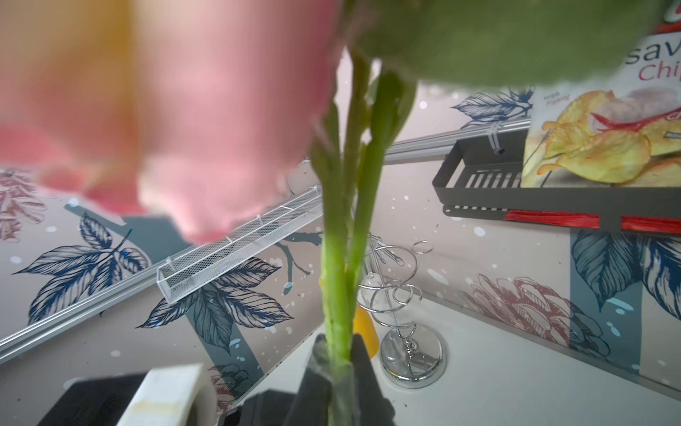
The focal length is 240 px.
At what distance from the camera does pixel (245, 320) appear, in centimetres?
66.2 cm from the camera.
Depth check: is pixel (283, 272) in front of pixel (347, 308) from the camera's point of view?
no
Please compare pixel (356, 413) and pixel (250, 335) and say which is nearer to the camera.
Pixel (356, 413), I think.
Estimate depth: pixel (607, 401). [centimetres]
It's roughly 38.3 cm from the lens.
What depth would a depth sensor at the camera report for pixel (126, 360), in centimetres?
Somewhere near 51.7 cm.
